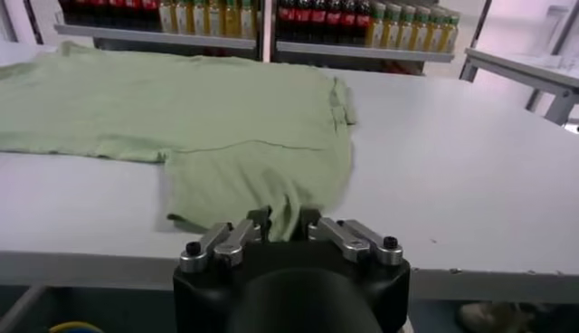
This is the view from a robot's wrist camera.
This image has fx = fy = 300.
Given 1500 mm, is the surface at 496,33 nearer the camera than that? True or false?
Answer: False.
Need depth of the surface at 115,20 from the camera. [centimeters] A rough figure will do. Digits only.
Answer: 131
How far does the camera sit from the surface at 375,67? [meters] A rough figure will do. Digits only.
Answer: 1.47
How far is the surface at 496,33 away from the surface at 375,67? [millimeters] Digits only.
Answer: 1177
